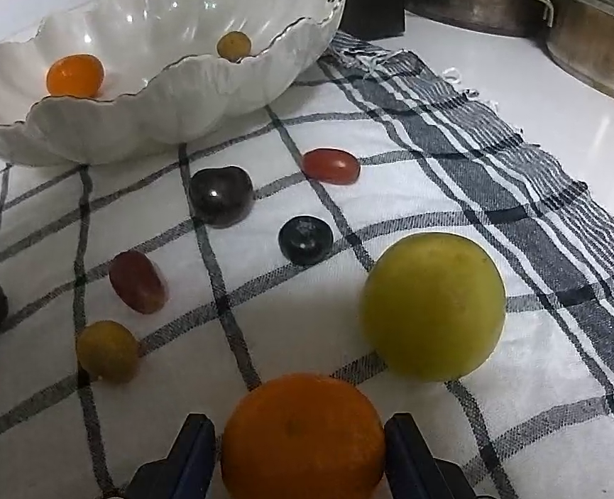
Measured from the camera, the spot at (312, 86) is 29.3 centimetres away.
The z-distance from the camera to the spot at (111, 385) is 14.4 centimetres.
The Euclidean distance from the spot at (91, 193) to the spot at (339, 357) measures 16.9 centimetres.
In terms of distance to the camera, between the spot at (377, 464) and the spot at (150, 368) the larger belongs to the spot at (150, 368).
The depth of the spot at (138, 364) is 15.0 centimetres.
